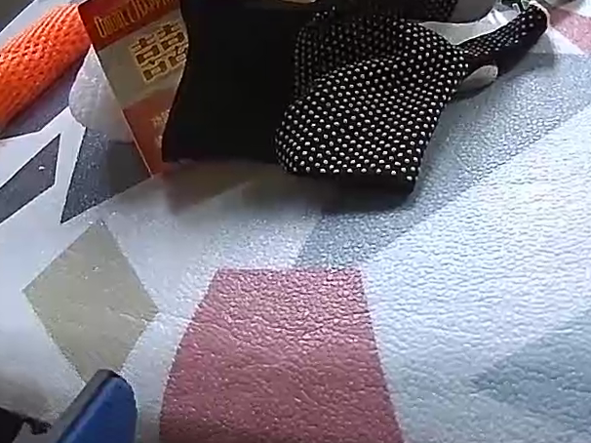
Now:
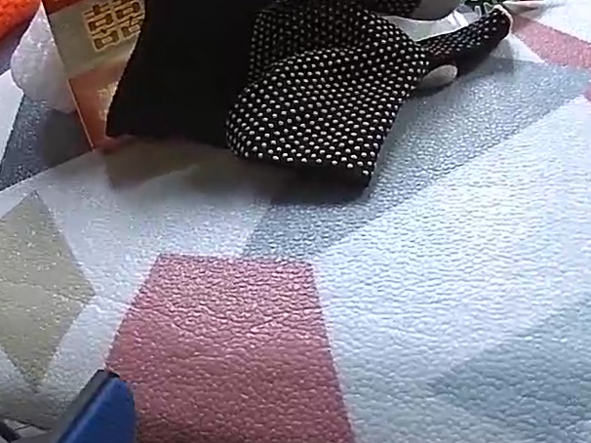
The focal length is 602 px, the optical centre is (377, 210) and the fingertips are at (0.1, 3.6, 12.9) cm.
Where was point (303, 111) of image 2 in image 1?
[347, 123]
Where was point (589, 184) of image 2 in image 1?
out of view
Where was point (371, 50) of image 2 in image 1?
[409, 57]
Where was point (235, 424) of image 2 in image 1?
[289, 427]
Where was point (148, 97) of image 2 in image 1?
[198, 121]
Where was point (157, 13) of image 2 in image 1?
[198, 41]
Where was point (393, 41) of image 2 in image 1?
[431, 47]
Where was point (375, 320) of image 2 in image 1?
[421, 321]
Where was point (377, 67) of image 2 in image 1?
[417, 74]
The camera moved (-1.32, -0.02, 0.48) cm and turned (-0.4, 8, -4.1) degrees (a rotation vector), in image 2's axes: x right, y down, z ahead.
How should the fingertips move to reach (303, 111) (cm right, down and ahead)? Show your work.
Same point in image 1: (347, 123)
Lens distortion: small
Without the rotation = (347, 123) rotated by (0.4, -8, 4.1) degrees = (268, 112)
Shift in x = 268 - 303 = -35 px
Pixels from centre = 268 - 377 = -109 px
Depth = (focal length * move right - pixels from centre * move ahead) / shift = (602 * (-1.32) - (-109) * 0.48) / (-35) = (-794.64 - (-52.32)) / (-35) = -742.32 / (-35) = 21.2 cm
Right of the camera = (x - centre x) * depth / focal length = (303 - 377) * 21.2 / 602 = -2.6 cm
Down from the camera = (y - centre y) * depth / focal length = (111 - 210) * 21.2 / 602 = -3.5 cm
Offset = (right, down, depth) - fingertips = (-2.6, -3.5, 21.2) - (0.1, 3.6, 12.9) = (-2.7, -7.1, 8.3) cm
Is that point where the fingertips would close? no
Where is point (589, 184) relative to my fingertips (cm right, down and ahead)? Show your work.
Same point in image 1: out of view, so can't triangulate
Depth by eye ~ 19.3 cm
Right of the camera ~ 7.1 cm
Down from the camera ~ -0.8 cm
Offset = (right, down, depth) - fingertips = (7.1, -0.8, 19.3) - (0.1, 3.6, 12.9) = (7.0, -4.4, 6.4) cm
Is that point where the fingertips would close? no
